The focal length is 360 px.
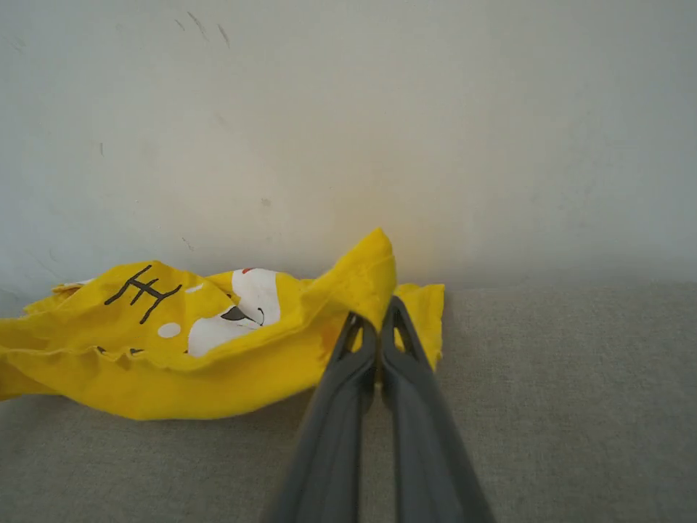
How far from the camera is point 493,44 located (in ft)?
0.783

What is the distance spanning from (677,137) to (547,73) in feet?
0.387

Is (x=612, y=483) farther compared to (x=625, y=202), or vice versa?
(x=625, y=202)

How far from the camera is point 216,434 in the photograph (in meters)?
0.234

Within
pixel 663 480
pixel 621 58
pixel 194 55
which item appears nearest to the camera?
pixel 663 480

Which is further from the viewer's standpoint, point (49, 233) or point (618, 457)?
point (49, 233)

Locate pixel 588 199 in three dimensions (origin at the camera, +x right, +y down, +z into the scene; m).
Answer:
(0.211, -0.055, 0.297)

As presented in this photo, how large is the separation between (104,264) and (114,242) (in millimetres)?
55

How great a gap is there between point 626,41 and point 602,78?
2.6cm

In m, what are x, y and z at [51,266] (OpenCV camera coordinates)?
(-0.411, 0.007, 0.522)

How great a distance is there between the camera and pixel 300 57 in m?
0.272

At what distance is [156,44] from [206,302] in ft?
0.690

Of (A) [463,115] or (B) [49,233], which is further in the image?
(B) [49,233]

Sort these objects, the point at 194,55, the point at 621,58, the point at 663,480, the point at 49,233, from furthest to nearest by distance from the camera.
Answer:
the point at 49,233 > the point at 194,55 > the point at 621,58 > the point at 663,480

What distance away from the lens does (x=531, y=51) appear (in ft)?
0.776

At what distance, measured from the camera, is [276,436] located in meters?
0.226

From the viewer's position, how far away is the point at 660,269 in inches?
12.86

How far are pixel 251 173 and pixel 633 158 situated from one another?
1.091 ft

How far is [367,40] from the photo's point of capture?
0.835 ft

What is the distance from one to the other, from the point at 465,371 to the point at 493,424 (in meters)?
0.040

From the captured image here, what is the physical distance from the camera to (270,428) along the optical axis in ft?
0.754

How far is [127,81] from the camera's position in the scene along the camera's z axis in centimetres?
31.3

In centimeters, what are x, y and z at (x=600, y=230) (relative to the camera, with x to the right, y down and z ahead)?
(23.6, -2.9, 31.4)
